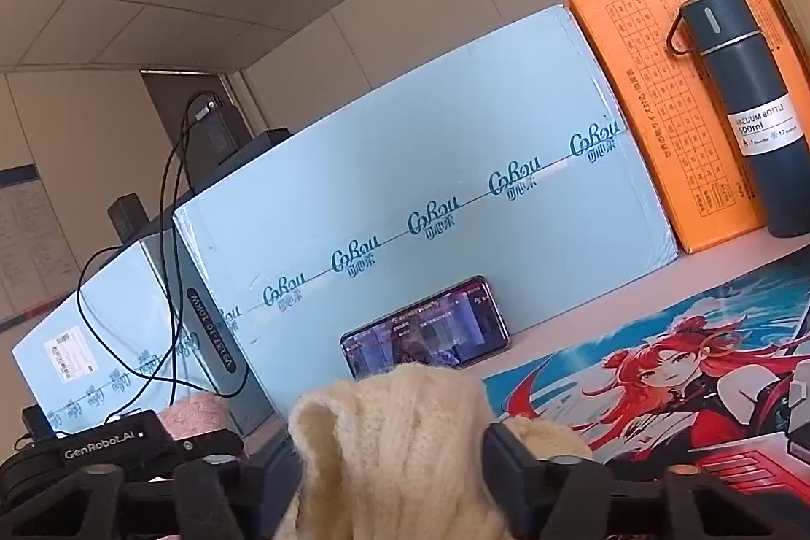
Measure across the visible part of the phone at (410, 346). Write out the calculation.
True span ~ 16.5 cm
Endpoints: (350, 373), (499, 308)
Span in pixels = sqrt((499 - 350)**2 + (373 - 308)**2) = 163 px
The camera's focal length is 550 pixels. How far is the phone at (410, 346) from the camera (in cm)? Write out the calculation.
Depth = focal length * true span / span in pixels = 550 * 16.5 / 163 = 55.7 cm
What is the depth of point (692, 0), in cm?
35.5
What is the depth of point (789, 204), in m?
0.374
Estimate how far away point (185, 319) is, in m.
0.627
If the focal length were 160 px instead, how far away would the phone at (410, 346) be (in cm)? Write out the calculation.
Depth = focal length * true span / span in pixels = 160 * 16.5 / 163 = 16.2 cm
